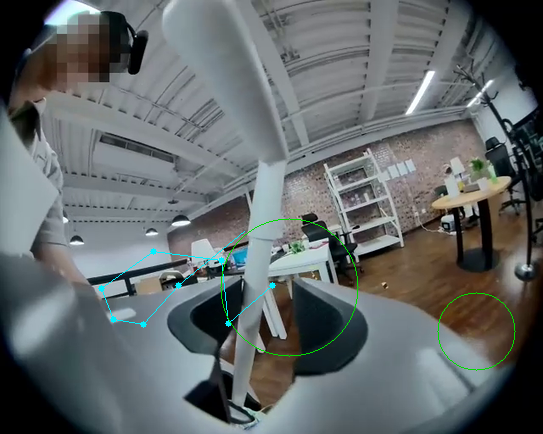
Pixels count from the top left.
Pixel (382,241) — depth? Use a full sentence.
From where the picture was taken, pixel (382,241) is about 2.07 meters away.
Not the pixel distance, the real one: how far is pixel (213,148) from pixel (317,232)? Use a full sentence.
Between pixel (213,148) and pixel (317,232), the distance is 2.72 meters.
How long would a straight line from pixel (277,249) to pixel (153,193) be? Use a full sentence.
As the crow flies, pixel (277,249) to pixel (153,193) is 3.54 meters.
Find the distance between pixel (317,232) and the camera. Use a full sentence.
From the viewpoint of this photo, pixel (317,232) is 2.21 meters away.
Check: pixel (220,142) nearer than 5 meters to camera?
Yes
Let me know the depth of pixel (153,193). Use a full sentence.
The range from the camera to pixel (153,193) is 2.75 meters.
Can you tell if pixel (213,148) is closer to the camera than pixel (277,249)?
No
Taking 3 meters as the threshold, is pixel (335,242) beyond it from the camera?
No
